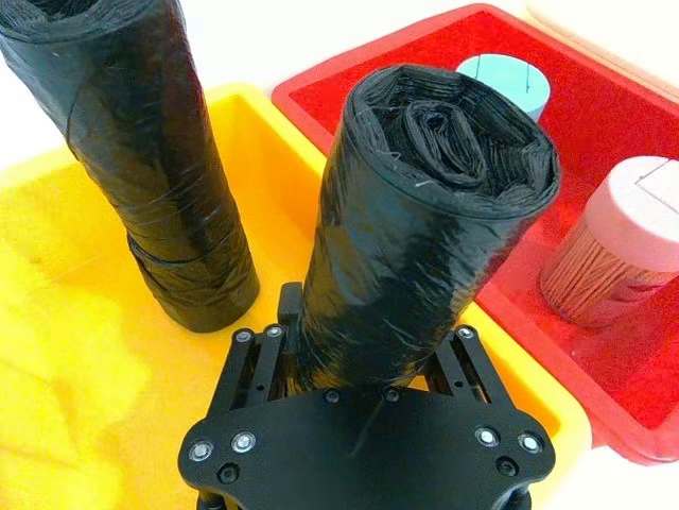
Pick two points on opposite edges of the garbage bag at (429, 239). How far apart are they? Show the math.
Real span ≈ 4.1 cm
Opposite edges: (319, 220), (508, 253)
Span in the image = √((508 − 319)² + (253 − 220)²) = 192 px
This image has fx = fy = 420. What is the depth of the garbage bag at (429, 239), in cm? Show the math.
Distance from the camera = focal length × real span ÷ span in the image = 420 × 4.1 ÷ 192 = 9.0 cm
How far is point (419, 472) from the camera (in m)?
0.094
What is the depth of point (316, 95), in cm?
24.1
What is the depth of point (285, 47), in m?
0.355
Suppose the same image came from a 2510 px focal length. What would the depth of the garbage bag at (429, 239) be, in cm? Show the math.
Distance from the camera = focal length × real span ÷ span in the image = 2510 × 4.1 ÷ 192 = 53.6 cm
